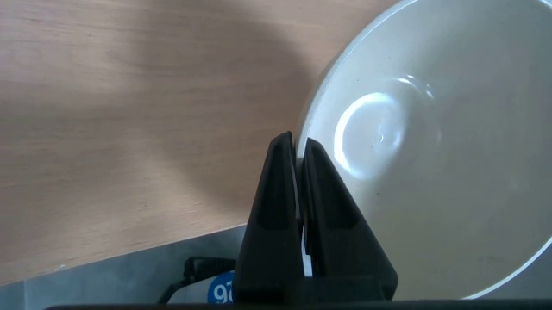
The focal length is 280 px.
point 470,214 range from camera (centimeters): 17
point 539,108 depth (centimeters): 15
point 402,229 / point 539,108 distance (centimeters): 10
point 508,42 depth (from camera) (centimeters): 13
